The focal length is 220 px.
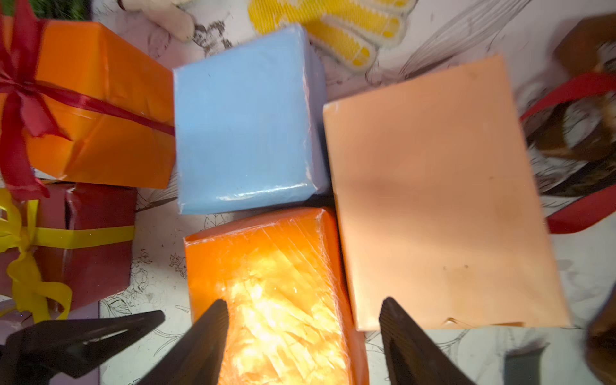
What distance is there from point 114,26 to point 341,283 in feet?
1.645

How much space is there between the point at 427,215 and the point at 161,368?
0.519ft

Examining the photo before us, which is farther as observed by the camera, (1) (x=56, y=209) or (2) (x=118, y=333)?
(1) (x=56, y=209)

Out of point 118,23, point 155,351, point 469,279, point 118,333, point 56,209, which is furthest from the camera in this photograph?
point 118,23

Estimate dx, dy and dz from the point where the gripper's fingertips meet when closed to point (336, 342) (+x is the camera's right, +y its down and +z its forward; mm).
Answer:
(23, 48, 53)

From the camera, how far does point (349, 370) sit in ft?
0.476

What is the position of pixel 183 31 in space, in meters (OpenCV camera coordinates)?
(-0.168, -0.206, 0.304)

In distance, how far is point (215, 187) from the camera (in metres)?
0.185

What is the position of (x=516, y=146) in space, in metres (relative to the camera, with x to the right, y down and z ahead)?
(0.138, -0.025, 0.140)

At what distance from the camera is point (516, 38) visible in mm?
197

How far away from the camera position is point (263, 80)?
17.9 centimetres

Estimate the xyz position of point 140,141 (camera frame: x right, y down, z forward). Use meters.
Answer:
(-0.185, -0.050, 0.247)

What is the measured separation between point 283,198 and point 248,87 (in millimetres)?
92

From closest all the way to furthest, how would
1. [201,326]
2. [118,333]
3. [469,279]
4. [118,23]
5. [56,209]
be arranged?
1. [201,326]
2. [469,279]
3. [118,333]
4. [56,209]
5. [118,23]

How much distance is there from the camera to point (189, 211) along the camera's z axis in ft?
0.651

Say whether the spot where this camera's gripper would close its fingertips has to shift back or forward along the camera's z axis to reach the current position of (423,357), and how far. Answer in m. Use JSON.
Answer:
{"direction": "back", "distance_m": 0.031}

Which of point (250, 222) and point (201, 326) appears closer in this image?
point (201, 326)

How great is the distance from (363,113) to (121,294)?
0.396 m

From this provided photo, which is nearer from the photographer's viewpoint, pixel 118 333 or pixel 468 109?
pixel 468 109

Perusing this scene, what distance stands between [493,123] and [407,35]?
0.135m

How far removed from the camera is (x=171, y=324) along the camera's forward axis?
28.4 cm

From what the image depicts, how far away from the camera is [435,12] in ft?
0.713

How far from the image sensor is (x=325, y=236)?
0.156m

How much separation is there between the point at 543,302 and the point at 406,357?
12.5cm

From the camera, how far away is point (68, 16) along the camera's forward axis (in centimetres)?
35.1

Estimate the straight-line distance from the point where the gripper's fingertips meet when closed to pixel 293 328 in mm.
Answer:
77

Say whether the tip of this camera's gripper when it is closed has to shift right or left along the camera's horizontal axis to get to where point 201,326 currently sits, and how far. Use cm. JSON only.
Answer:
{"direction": "left", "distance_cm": 3.7}
